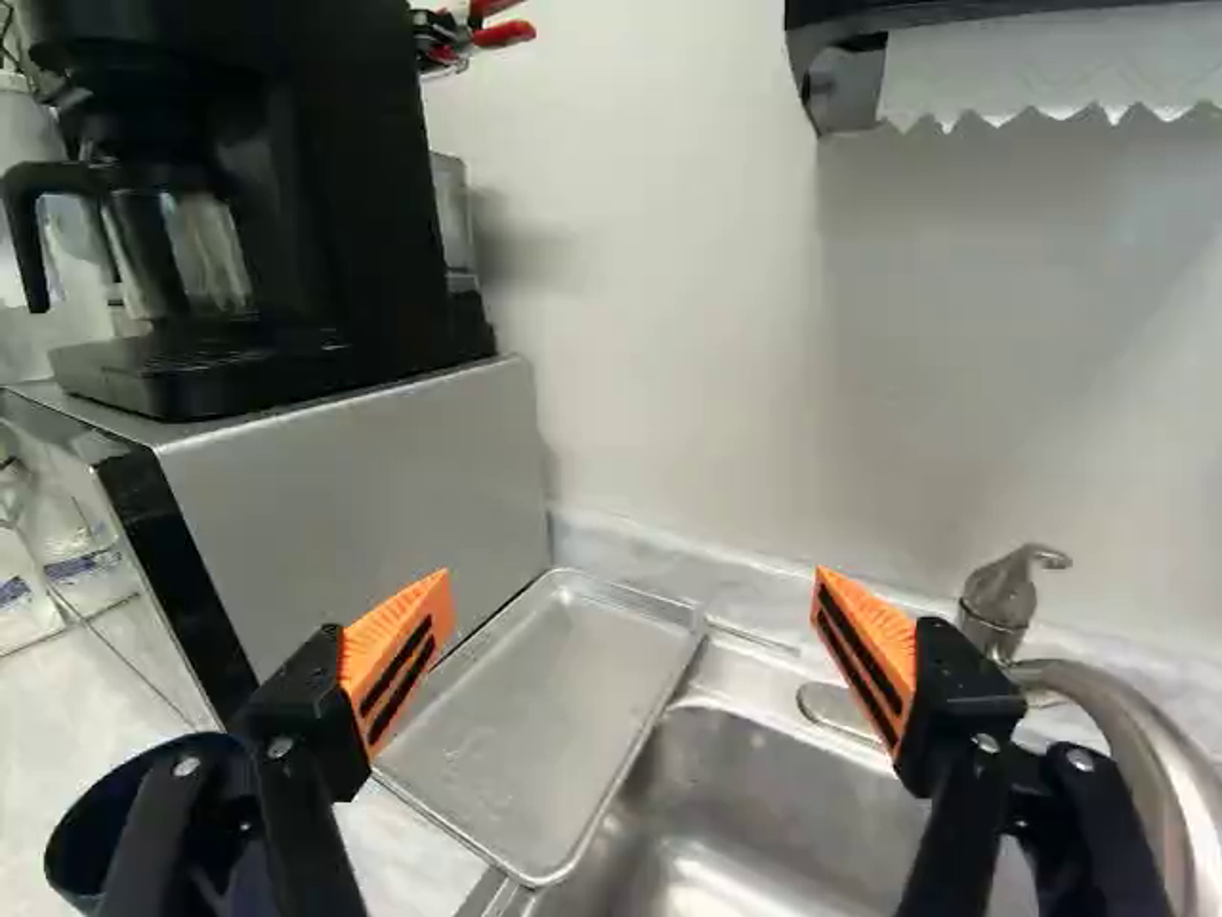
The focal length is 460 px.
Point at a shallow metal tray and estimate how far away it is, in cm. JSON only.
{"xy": [554, 717], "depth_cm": 46.9}
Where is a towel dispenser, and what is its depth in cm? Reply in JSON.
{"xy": [1030, 67], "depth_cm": 20.0}
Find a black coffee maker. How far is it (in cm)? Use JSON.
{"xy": [210, 211], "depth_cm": 38.3}
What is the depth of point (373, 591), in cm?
40.4
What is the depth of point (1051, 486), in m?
0.41
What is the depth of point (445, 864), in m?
0.35
